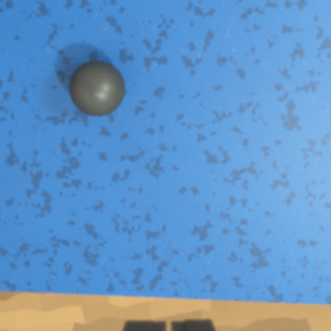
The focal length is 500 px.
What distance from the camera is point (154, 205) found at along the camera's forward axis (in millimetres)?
436

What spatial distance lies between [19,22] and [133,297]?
0.260 meters

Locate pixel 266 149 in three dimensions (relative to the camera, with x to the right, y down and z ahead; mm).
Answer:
(85, -13, 419)

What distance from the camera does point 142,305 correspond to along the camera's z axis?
46.8cm

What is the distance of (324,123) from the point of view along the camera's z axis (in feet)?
1.352

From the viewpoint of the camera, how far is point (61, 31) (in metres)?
0.389

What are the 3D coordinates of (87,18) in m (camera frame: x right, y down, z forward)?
(-0.060, -0.114, 0.386)

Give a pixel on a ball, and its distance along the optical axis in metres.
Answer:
[96, 88], 0.361 metres

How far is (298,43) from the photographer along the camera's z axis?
0.391m

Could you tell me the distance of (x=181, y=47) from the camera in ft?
1.288

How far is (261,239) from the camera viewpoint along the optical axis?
1.463 ft

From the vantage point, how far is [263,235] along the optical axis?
0.445m
